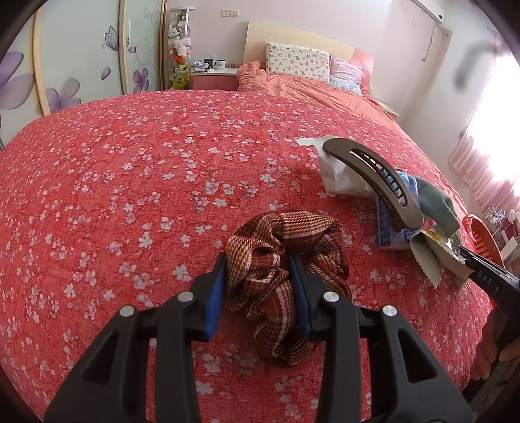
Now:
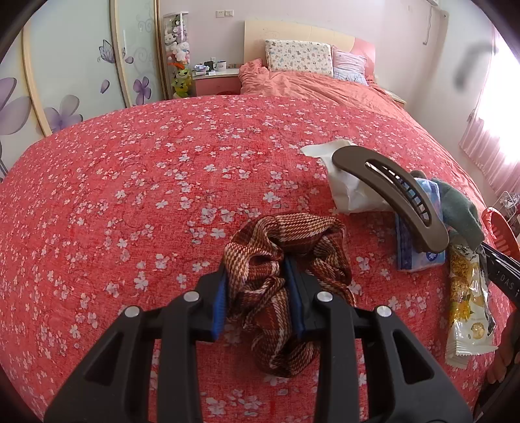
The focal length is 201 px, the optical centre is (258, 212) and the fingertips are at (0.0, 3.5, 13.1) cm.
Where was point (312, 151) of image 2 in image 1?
[305, 141]
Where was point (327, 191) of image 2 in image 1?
[316, 178]
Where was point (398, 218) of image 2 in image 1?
[378, 201]
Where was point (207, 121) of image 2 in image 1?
[211, 112]
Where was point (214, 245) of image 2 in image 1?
[216, 212]
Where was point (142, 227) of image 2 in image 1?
[149, 194]
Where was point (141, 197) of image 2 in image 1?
[149, 170]
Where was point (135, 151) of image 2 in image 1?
[142, 131]
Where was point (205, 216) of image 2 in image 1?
[209, 188]
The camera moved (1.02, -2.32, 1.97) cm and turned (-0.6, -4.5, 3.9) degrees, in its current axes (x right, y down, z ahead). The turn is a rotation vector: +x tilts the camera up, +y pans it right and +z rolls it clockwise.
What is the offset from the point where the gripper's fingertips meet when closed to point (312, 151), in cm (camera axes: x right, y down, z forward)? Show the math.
In image 1: (305, 141)
Lens distortion: too large to triangulate
Depth: about 16.6 cm
Right of the camera: about 4.8 cm
Down from the camera: about -5.4 cm
Offset = (right, down, depth) - fingertips = (4.8, -5.4, 16.6) - (0.0, 3.5, 13.1) = (4.8, -8.9, 3.5) cm
Would closing now pinch that exact spot? no
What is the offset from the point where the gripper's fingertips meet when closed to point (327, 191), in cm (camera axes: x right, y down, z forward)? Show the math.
In image 1: (316, 178)
Lens distortion: small
With the camera's turn undone = (316, 178) rotated by (0.6, 4.5, -3.9) degrees = (331, 170)
Parallax in y = 170 - 191 = -21 px
Pixels from centre = 170 - 212 = -42 px
Depth = (focal length * move down - pixels from centre * move ahead) / parallax = (201 * (-2.32) - (-42) * 1.97) / (-21) = (-466.32 - (-82.74)) / (-21) = -383.58 / (-21) = 18.3 cm
Right of the camera: about 6.5 cm
Down from the camera: about -2.0 cm
Offset = (right, down, depth) - fingertips = (6.5, -2.0, 18.3) - (0.0, 3.5, 13.1) = (6.5, -5.5, 5.2) cm
Would closing now pinch that exact spot? no
